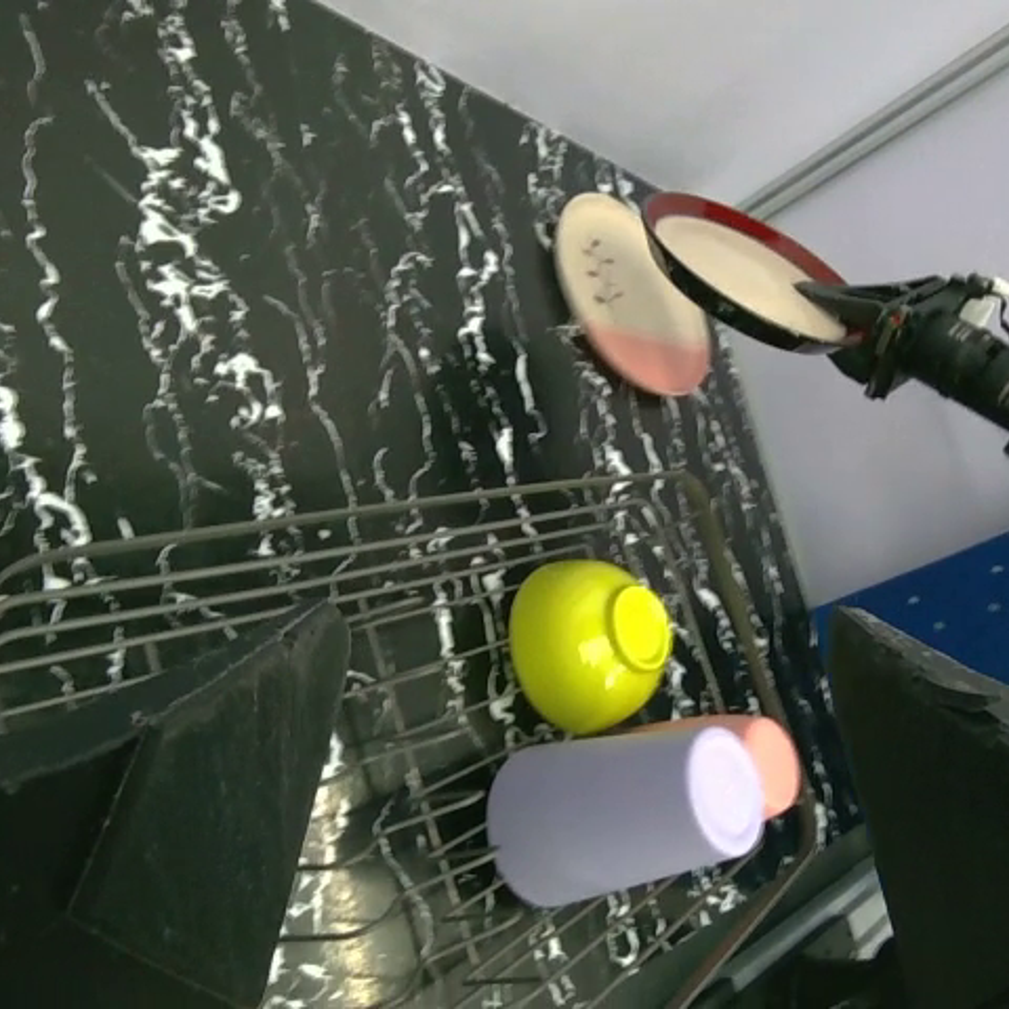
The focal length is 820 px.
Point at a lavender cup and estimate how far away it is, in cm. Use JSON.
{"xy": [619, 816], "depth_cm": 39.1}
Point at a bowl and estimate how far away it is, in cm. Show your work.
Location: (587, 642)
Edges: (509, 647), (671, 647)
Size in the image = 671 - 509 = 162 px
Actual size ≈ 9.8 cm
Distance from the camera = focal length * actual size / size in the image = 820 * 9.8 / 162 = 49.6 cm
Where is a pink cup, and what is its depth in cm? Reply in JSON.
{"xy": [776, 762], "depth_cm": 46.7}
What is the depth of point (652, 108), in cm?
80.3
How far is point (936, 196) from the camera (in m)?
0.87
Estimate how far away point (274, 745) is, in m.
0.11
